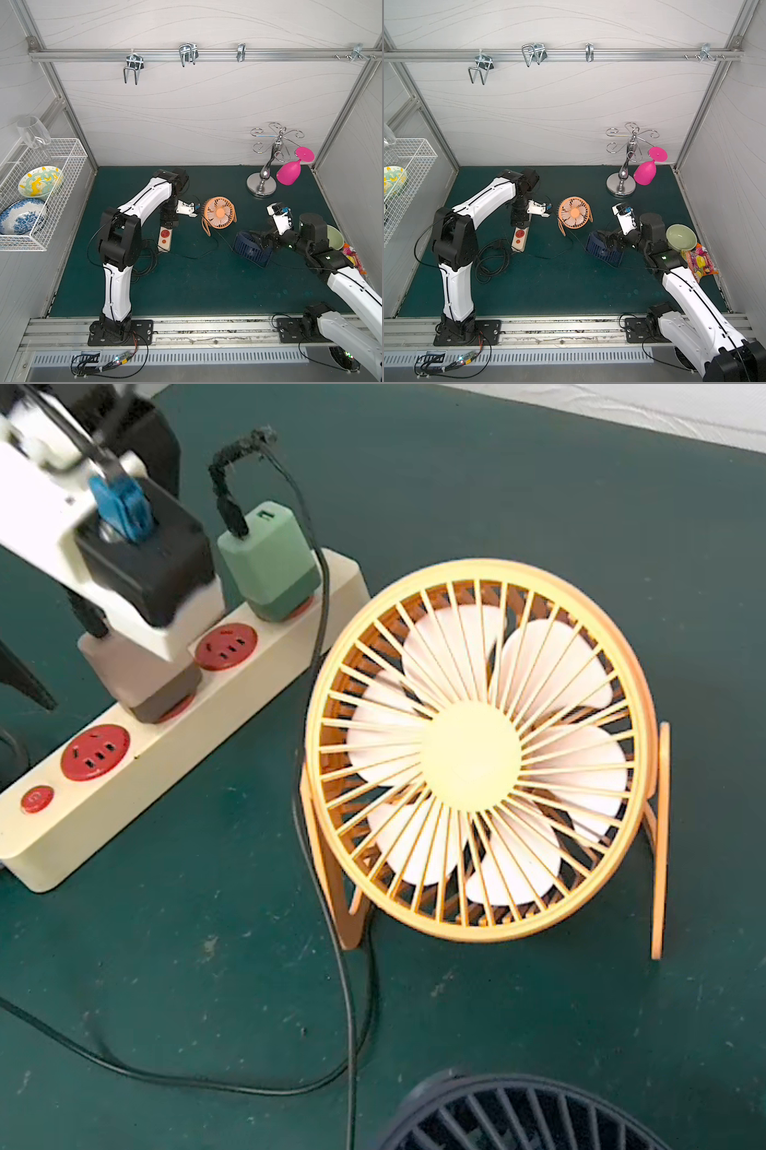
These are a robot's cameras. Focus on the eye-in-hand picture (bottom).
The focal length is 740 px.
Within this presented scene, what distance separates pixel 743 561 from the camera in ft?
1.500

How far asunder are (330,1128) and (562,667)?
7.55 inches

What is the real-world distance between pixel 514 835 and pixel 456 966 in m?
0.075

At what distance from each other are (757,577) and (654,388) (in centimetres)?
18.6

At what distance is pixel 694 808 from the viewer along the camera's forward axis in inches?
13.50

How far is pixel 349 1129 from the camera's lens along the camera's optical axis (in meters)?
0.284

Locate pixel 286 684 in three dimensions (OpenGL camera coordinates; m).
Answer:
(-0.054, 0.045, -0.472)

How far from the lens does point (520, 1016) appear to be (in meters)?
0.296

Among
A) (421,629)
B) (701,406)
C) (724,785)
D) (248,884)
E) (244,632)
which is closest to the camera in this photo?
(421,629)

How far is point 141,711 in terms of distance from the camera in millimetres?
423

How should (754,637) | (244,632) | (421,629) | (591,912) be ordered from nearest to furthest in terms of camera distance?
(421,629), (591,912), (754,637), (244,632)

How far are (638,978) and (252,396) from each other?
0.686 metres

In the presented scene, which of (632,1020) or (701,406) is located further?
(701,406)

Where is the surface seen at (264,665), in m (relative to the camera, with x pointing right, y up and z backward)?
(-0.065, 0.054, -0.457)

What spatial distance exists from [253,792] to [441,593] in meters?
0.173

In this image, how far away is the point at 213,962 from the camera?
1.164 ft

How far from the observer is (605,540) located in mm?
503

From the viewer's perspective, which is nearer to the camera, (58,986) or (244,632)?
(58,986)

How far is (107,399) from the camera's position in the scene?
12.16 inches

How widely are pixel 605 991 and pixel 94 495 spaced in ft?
0.872

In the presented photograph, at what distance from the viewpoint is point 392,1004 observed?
1.035 feet

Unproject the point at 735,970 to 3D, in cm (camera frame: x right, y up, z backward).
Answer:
(14.8, -7.9, -28.5)

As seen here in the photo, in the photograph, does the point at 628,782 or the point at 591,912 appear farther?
the point at 591,912
